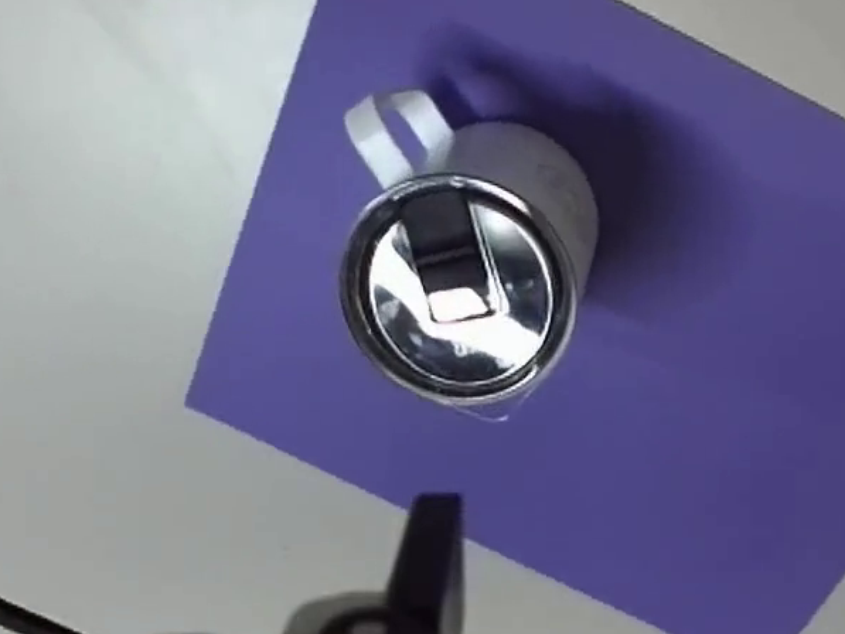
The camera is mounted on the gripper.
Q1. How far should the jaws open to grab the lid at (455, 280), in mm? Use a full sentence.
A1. The true width of the lid at (455, 280) is 83 millimetres.

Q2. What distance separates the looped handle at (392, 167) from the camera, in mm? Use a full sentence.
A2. Along the camera's viewing axis, the looped handle at (392, 167) is 365 millimetres out.

